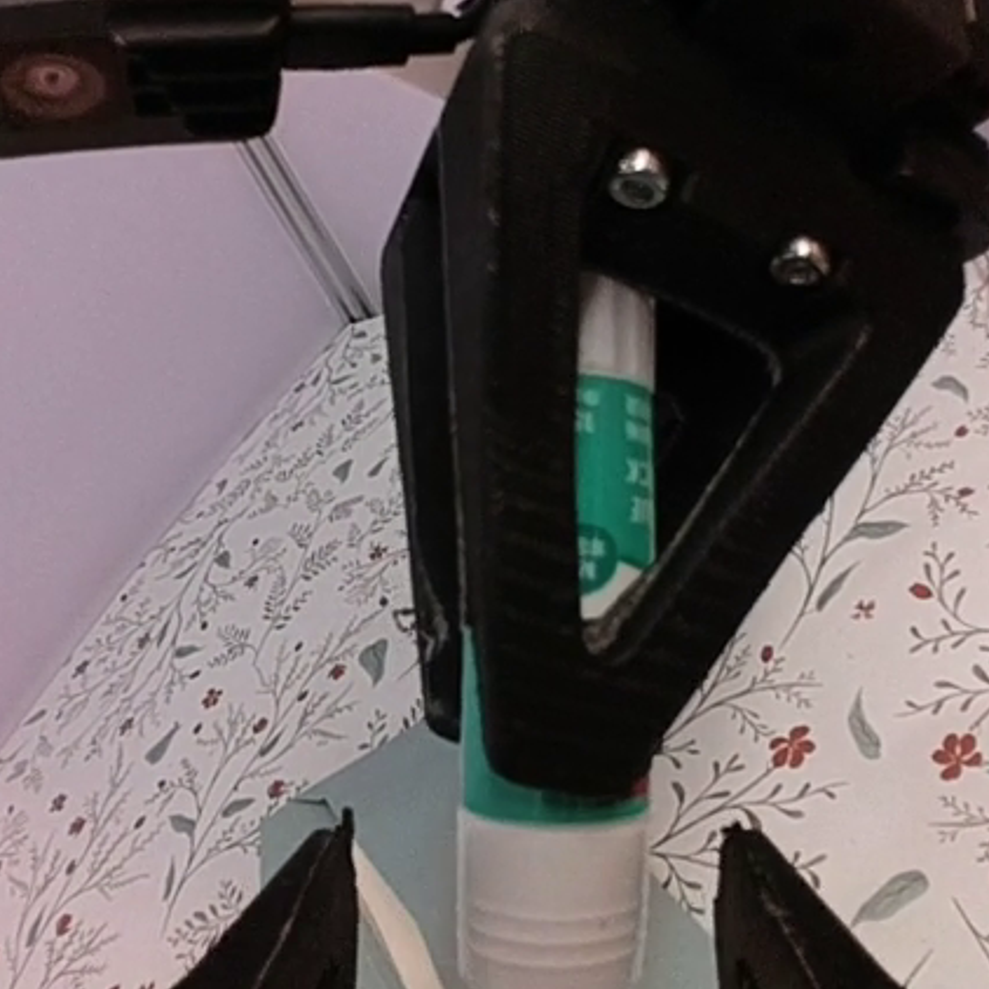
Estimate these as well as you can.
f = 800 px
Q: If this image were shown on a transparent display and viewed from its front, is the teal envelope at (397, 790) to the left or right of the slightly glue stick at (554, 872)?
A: left
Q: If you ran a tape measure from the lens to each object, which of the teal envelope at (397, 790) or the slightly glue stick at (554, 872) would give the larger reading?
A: the teal envelope
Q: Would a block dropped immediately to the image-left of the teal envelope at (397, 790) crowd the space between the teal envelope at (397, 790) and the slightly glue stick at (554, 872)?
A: no
